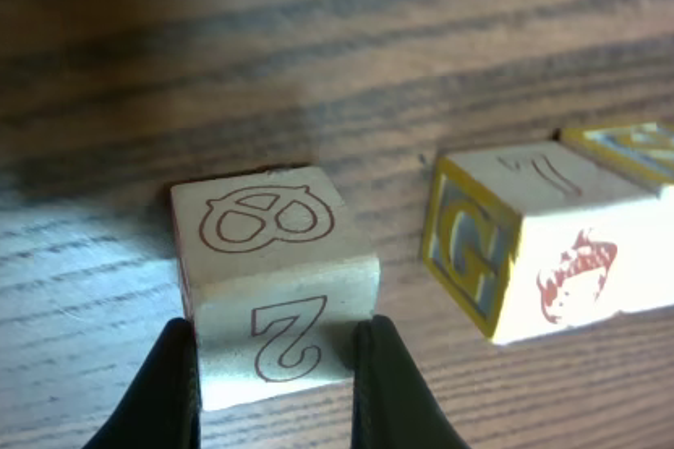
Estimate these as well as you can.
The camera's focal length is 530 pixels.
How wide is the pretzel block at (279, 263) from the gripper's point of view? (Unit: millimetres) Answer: 30 mm
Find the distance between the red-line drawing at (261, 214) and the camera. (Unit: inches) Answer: 3.7 in
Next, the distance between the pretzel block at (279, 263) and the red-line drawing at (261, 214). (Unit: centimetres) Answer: 1.3 cm
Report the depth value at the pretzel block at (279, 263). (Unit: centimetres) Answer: 8.2 cm
